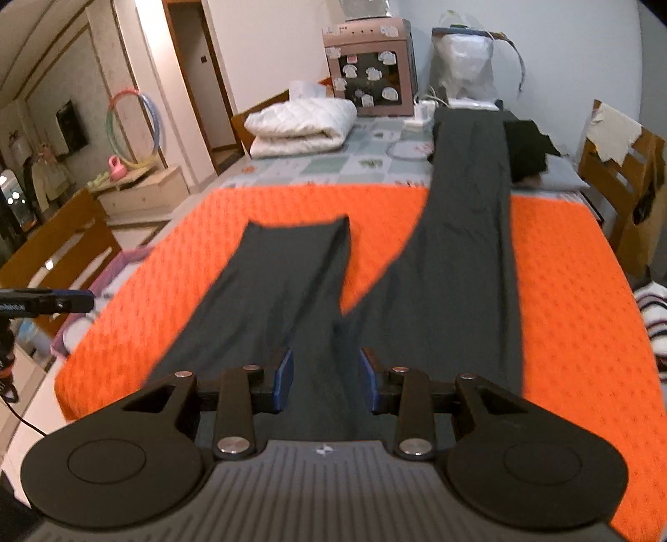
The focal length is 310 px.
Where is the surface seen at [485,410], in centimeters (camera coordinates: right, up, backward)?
(4.0, -3.2, -6.6)

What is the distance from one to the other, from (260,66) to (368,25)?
0.593 m

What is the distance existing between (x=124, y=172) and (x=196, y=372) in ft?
10.510

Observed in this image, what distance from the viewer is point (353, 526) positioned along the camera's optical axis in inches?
1.44

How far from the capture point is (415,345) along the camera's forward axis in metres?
0.287

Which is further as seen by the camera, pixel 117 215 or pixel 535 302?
pixel 117 215

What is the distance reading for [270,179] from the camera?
2.182 feet

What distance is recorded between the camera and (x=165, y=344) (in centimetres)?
35.0

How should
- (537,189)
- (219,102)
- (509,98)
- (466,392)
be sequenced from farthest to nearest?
(219,102) > (509,98) > (537,189) > (466,392)

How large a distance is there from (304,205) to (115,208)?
10.966ft

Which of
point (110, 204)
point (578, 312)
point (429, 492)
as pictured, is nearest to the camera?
point (429, 492)

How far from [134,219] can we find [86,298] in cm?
328.5

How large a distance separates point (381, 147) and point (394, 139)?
0.214 ft

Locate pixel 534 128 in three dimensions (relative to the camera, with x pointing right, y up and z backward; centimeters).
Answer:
(37.5, 27.6, -41.7)

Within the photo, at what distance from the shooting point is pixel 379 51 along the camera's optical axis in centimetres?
76.7

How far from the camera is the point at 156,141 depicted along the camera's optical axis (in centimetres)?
246.6

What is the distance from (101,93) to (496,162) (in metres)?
3.699

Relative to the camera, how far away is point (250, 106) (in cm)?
125.2

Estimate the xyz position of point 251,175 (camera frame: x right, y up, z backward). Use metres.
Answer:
(-0.182, 0.258, -0.711)

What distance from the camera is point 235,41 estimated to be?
1.036 meters

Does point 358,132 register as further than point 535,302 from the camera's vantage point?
Yes

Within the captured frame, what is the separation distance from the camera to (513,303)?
276mm
